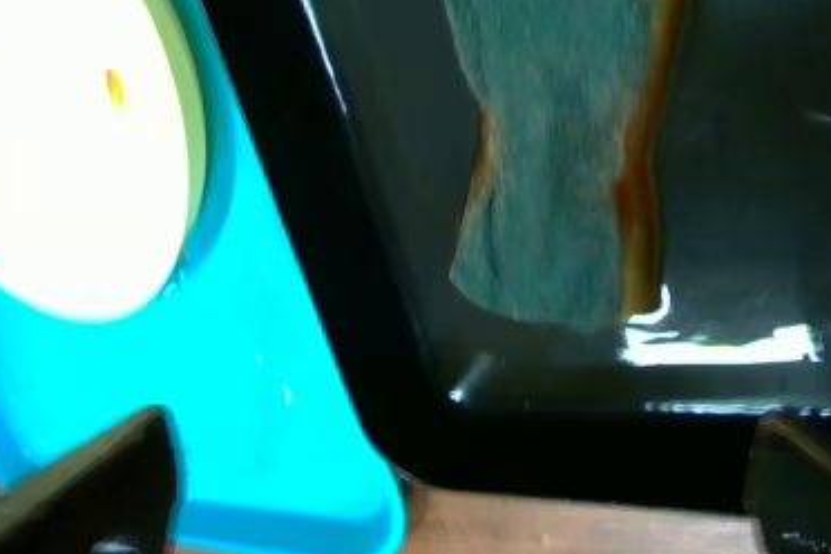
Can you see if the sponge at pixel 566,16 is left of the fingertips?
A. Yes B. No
B. No
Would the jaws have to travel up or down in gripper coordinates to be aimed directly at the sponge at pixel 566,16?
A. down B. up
B. up
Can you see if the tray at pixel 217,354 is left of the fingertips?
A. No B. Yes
B. Yes
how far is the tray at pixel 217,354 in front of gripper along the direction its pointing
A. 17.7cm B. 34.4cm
A. 17.7cm
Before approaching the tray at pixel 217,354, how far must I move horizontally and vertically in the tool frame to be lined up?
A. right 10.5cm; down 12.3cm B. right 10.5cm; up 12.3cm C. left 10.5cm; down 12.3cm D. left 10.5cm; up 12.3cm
C. left 10.5cm; down 12.3cm
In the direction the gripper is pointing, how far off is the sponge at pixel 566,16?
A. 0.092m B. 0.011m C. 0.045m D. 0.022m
A. 0.092m
